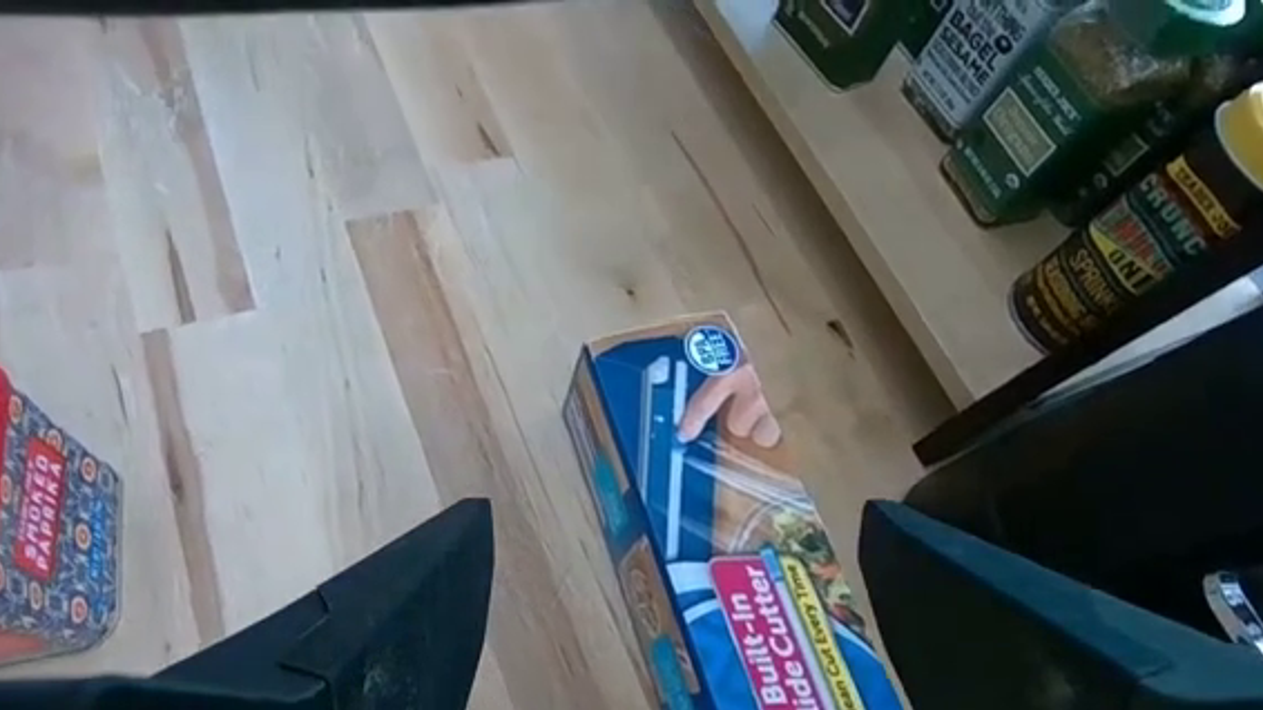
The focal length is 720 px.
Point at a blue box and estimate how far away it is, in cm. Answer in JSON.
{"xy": [775, 702], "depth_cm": 20.8}
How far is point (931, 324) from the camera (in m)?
0.30
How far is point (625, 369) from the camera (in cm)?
24.6
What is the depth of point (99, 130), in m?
0.31
